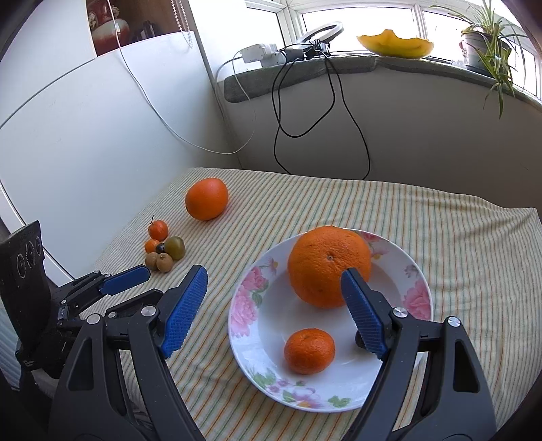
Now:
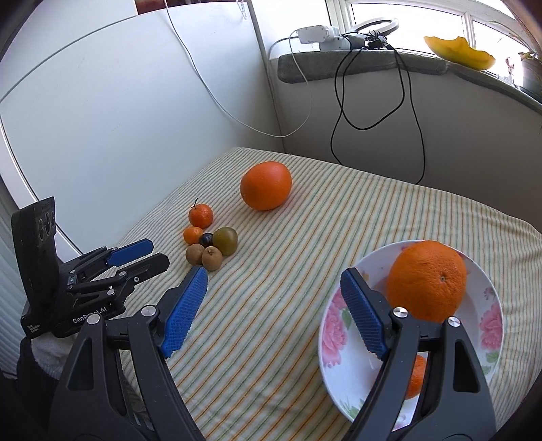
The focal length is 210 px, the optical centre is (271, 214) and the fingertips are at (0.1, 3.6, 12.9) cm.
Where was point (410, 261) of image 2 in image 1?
[298, 245]
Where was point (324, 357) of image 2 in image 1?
[232, 329]
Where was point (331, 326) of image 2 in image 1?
[240, 305]
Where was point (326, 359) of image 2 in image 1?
[234, 331]
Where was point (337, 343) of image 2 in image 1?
[246, 318]
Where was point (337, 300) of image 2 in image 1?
[247, 283]
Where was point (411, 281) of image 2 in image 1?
[298, 262]
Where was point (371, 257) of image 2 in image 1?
[278, 247]
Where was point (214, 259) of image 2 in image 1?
[164, 262]
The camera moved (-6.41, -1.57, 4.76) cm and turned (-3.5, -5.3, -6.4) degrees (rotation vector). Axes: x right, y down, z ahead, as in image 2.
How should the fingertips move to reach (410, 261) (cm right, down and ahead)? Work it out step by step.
Same point in image 1: (298, 245)
Lens distortion: too large to triangulate
Estimated depth ≈ 12.6 cm
Right of the camera ≈ 10.1 cm
Down from the camera ≈ 3.4 cm
From the fingertips = (right, down, depth) − fingertips = (10.1, 3.4, 12.6) − (0.1, 3.6, 12.9) = (10.0, -0.2, -0.3) cm
Between the fingers? no
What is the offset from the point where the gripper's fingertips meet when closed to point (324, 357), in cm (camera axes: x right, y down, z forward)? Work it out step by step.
Same point in image 1: (232, 329)
Lens distortion: too large to triangulate
Estimated depth ≈ 11.7 cm
Right of the camera ≈ 3.6 cm
Down from the camera ≈ 9.9 cm
From the fingertips = (right, down, depth) − fingertips = (3.6, 9.9, 11.7) − (0.1, 3.6, 12.9) = (3.5, 6.3, -1.2) cm
Between the fingers? no
